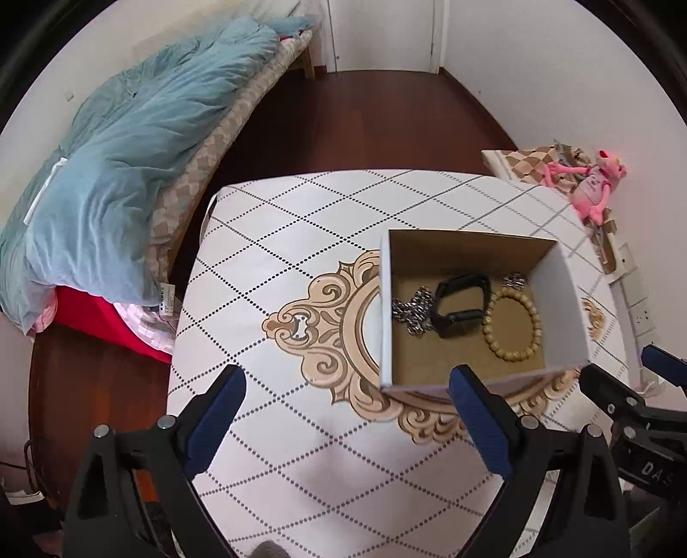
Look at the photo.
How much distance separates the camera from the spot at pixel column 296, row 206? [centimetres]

~31.7 cm

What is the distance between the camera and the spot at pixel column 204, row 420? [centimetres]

~7.2 cm

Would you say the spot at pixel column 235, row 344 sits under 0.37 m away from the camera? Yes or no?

yes

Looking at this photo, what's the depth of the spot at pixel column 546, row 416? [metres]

~0.185 m

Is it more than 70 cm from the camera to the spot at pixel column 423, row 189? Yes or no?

no

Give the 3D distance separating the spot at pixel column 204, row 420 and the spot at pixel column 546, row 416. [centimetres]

~28.6 cm

